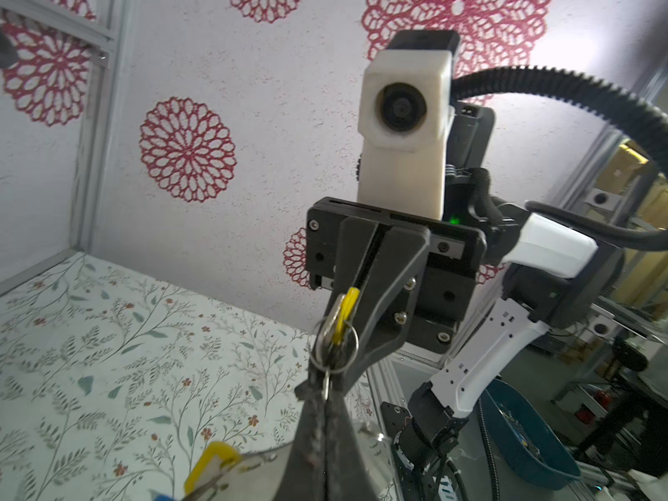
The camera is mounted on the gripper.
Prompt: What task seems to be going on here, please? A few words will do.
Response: Robot arm handling a metal ring

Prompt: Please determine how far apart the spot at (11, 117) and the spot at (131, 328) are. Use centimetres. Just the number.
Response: 35.7

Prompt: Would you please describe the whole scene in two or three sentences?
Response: A black and white robot arm with a camera mounted on it holds a metal ring with something yellow on it, above a surface covered in a pale floral print. Behind it is a white wall decorated with red, lacy circular patterns. On the right, a blue bin and other equipment can be seen in a dimmer part of the room.

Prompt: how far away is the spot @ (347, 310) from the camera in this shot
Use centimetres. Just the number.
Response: 10.9

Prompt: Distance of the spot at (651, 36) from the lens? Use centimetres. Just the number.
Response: 61.5

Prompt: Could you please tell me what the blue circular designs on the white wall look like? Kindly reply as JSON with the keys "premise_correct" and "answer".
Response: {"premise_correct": false, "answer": "The circular designs on the wall are red or pinkish-red, not blue, and they look like lacy flowers."}

